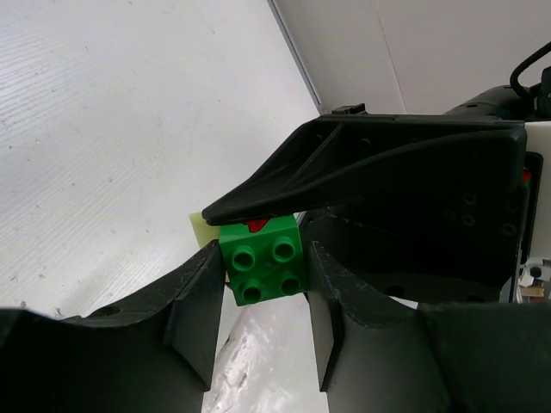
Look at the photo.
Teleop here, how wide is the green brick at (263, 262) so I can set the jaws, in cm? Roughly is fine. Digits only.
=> 3
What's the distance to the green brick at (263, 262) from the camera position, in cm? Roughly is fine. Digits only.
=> 14
